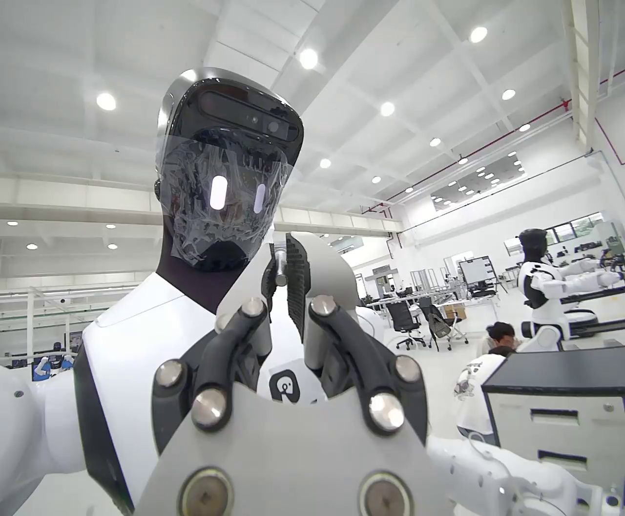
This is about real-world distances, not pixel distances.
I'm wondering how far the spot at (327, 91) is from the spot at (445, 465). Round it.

about 411 cm

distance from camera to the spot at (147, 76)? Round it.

about 285 cm

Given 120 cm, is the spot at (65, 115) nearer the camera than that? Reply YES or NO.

NO

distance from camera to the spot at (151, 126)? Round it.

about 344 cm

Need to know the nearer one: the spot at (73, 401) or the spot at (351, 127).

the spot at (73, 401)

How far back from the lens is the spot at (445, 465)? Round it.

about 35 cm

